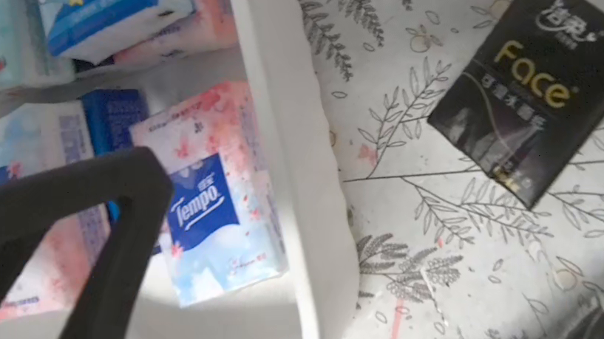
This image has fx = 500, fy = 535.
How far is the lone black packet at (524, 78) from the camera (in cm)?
15.7
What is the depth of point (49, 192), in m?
0.11
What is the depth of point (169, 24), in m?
0.19
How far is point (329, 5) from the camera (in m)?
0.21
